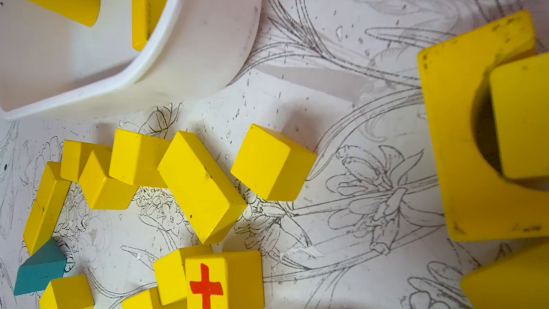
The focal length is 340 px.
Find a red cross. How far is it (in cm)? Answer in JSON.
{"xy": [210, 289], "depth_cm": 16.1}
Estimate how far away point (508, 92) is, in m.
0.093
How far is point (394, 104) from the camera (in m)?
0.140
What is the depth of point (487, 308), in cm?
10.5
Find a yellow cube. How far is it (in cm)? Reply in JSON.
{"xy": [207, 196], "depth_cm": 18.6}
